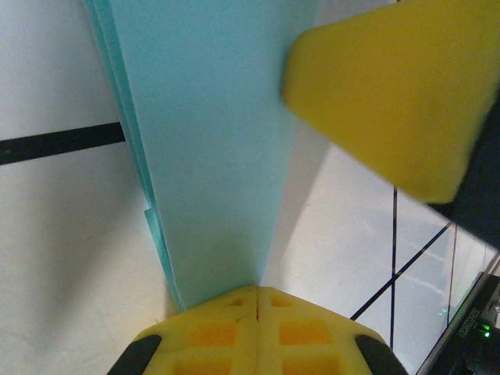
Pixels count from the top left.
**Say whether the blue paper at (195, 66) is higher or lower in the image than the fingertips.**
higher

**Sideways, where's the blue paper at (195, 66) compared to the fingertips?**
1.3 cm left

